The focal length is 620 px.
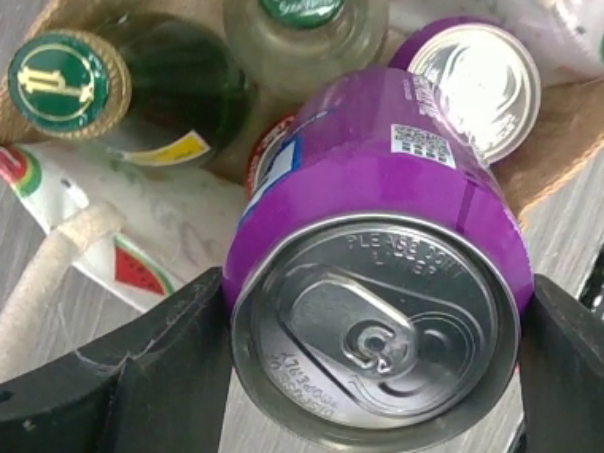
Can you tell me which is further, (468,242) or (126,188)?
(126,188)

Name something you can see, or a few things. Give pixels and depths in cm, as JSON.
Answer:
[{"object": "green bottle", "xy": [112, 83], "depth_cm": 16.7}, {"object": "purple can", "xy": [469, 83], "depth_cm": 22.8}]

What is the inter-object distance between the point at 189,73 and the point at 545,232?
0.759 ft

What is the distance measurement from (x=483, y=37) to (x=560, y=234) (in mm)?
172

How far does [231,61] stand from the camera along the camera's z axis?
0.26 metres

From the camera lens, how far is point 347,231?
0.11 m

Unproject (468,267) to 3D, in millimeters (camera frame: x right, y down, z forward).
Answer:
(30, 7, 110)

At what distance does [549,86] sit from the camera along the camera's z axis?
257mm

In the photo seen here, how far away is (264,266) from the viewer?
0.374 ft

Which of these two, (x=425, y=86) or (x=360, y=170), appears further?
(x=425, y=86)

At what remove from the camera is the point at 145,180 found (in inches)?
11.23

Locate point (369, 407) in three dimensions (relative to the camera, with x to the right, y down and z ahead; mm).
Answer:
(14, 36, 125)

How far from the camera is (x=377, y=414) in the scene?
12.5 cm

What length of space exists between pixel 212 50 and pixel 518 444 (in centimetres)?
29.8

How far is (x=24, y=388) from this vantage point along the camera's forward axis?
0.08 metres

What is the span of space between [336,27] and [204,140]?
0.242 feet

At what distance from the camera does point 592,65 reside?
222 mm

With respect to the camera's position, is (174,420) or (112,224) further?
(112,224)
